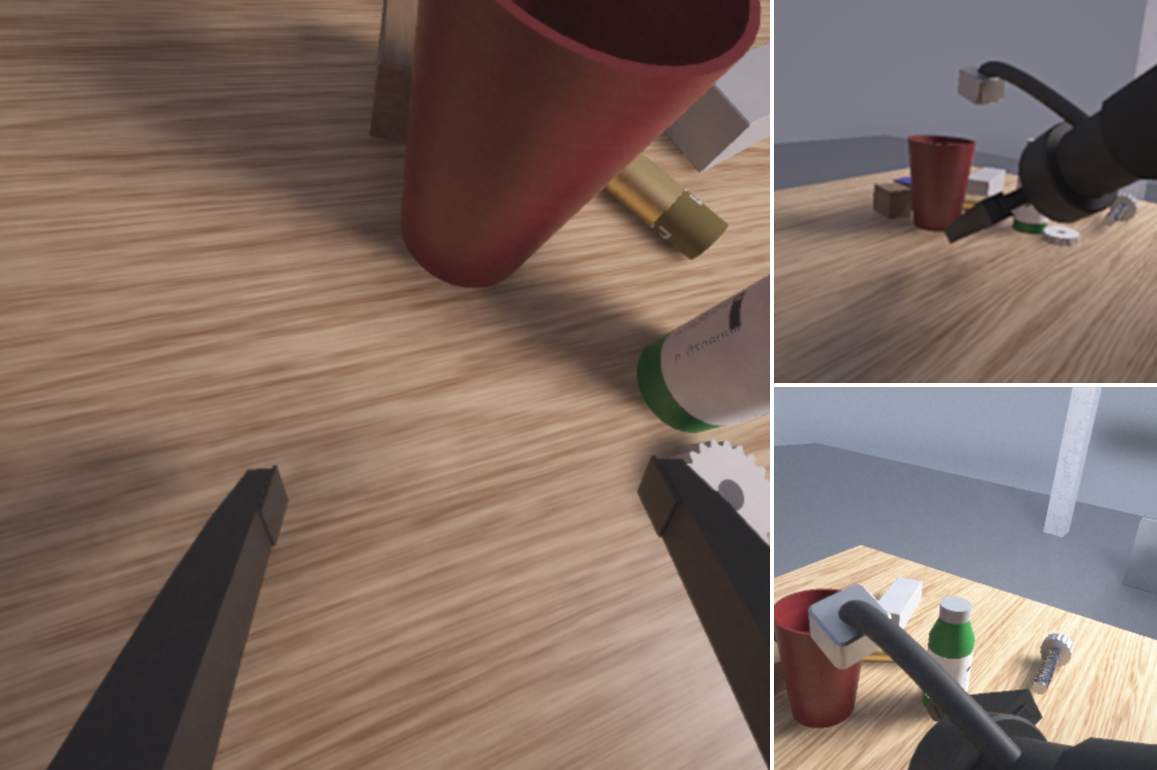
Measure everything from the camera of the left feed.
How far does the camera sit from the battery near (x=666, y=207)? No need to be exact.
20 centimeters.
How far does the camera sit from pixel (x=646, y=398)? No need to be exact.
18 centimeters.
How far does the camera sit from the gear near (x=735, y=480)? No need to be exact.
17 centimeters.
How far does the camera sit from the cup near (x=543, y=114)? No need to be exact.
10 centimeters.
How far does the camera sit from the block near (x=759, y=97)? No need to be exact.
21 centimeters.
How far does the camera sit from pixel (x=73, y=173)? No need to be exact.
18 centimeters.
